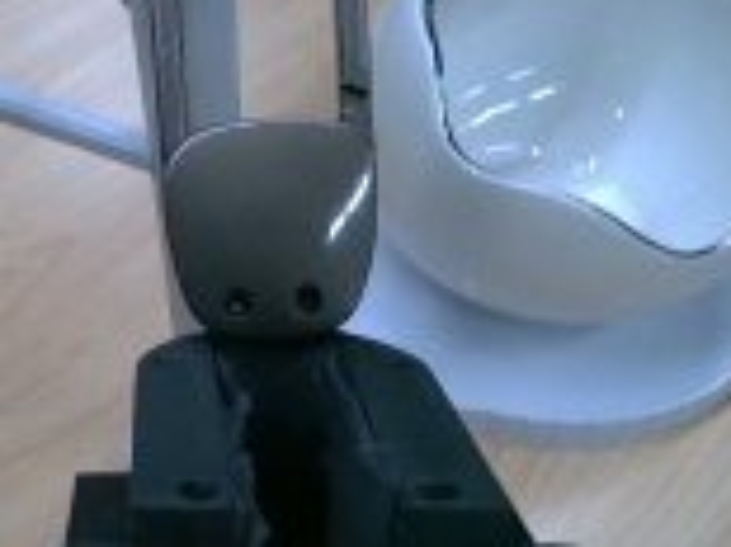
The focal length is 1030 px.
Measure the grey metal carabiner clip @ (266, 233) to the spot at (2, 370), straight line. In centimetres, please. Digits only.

25.4

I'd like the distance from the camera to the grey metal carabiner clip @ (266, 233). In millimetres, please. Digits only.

113

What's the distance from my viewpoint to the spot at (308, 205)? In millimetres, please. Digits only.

112

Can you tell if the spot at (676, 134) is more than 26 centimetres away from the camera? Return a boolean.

true

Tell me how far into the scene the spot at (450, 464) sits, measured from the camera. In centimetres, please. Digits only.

8.7

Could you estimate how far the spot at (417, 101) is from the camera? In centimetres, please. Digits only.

29.6

